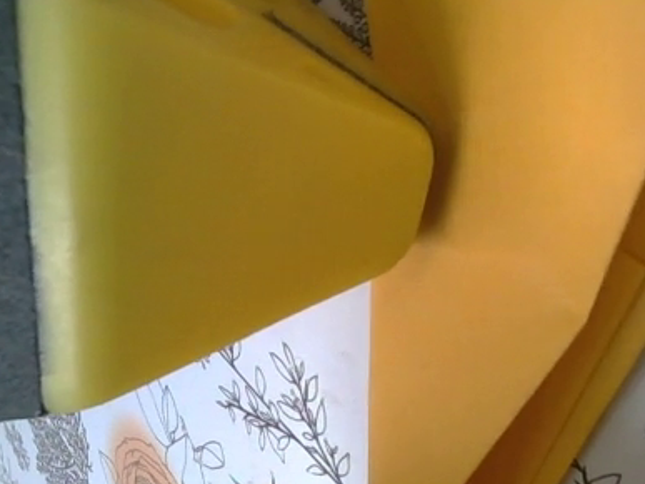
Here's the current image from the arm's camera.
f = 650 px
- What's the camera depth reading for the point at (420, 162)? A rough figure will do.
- Close to 64 mm.
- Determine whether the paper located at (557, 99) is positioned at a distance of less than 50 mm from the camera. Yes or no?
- No
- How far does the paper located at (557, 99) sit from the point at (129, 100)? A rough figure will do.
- Just about 38 mm.
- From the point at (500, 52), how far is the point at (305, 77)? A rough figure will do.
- It's about 21 mm.
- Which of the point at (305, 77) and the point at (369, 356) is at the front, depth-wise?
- That would be the point at (305, 77).
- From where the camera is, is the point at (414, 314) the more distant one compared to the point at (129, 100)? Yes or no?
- Yes
